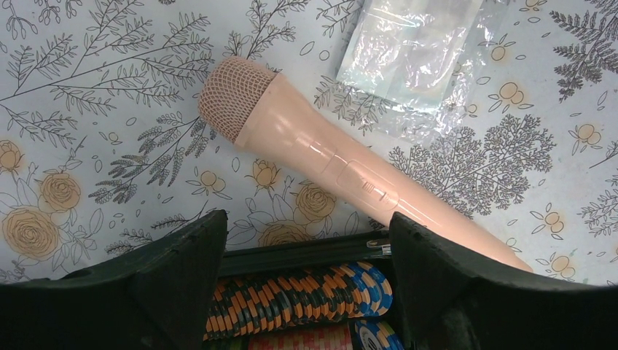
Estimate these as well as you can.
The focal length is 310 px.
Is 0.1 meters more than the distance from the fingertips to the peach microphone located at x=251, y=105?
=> Yep.
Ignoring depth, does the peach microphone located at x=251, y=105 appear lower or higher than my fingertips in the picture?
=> Higher.
